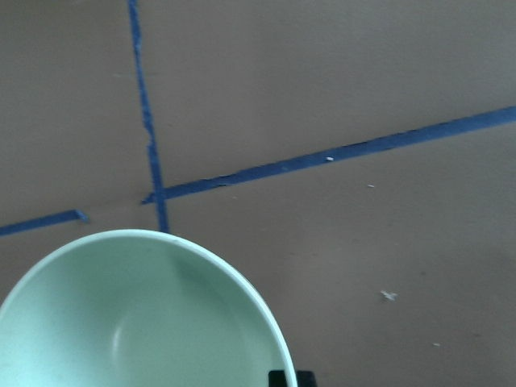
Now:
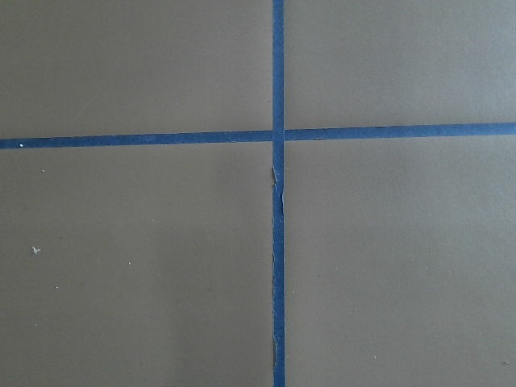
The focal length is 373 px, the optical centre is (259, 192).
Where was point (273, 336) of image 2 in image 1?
out of view
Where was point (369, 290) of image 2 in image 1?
out of view
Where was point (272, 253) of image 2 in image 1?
out of view
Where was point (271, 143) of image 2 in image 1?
out of view
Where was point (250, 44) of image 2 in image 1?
out of view
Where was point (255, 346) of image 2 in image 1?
out of view
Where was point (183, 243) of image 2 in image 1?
out of view
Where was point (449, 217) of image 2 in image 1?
out of view
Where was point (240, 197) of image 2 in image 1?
out of view
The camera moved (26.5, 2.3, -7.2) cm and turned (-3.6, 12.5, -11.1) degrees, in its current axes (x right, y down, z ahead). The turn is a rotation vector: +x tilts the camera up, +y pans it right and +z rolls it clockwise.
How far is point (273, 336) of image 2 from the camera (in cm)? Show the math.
In image 1: out of view, so can't triangulate
Estimated depth ≈ 32.7 cm
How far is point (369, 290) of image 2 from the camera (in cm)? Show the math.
In image 1: out of view, so can't triangulate
Estimated depth ≈ 32.0 cm
